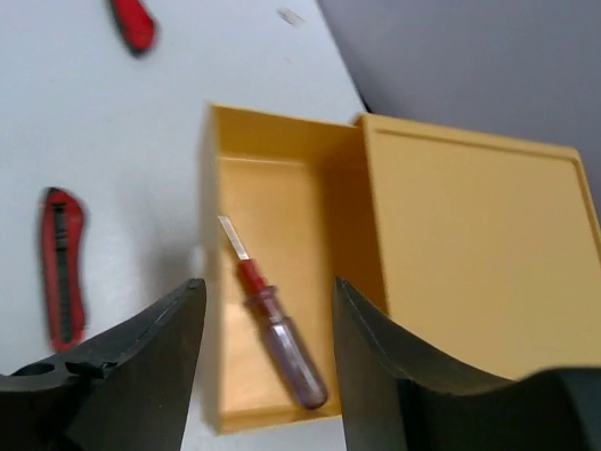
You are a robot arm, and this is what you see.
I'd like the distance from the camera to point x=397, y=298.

258 millimeters

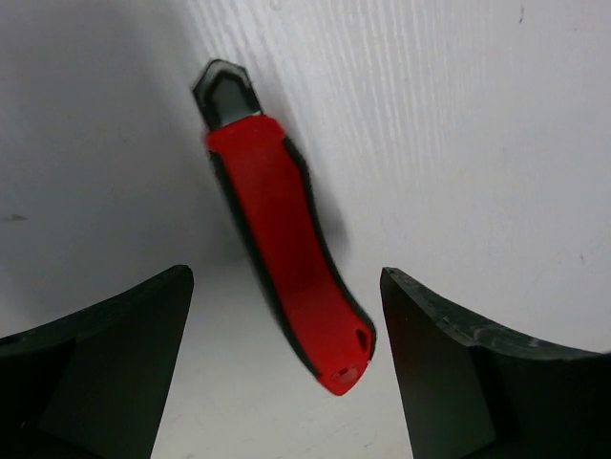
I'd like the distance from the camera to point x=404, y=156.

168 millimeters

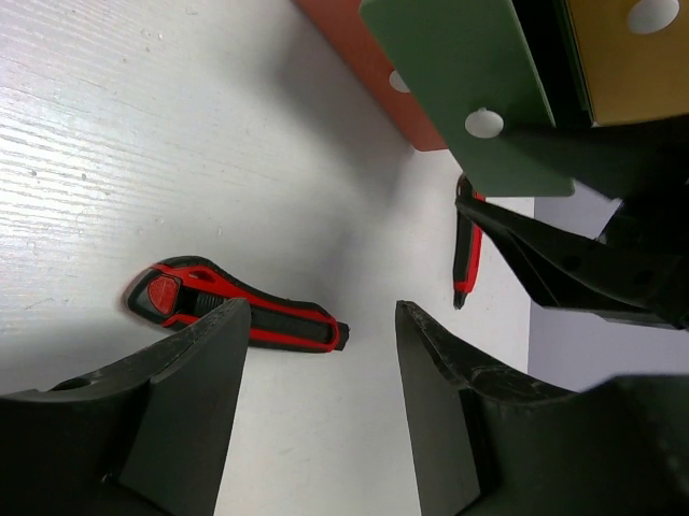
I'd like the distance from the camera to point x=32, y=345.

172 millimeters

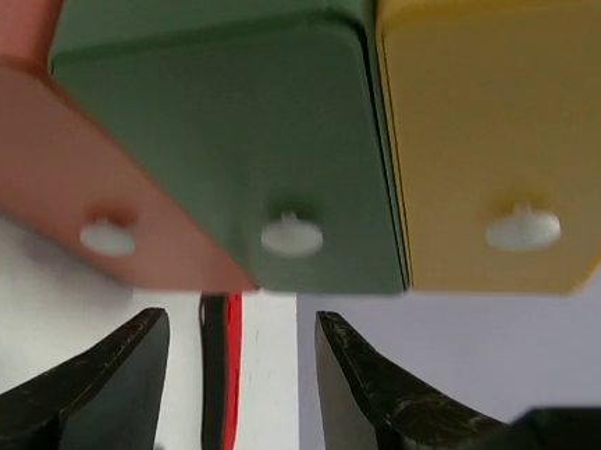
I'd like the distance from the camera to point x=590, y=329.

666 millimeters

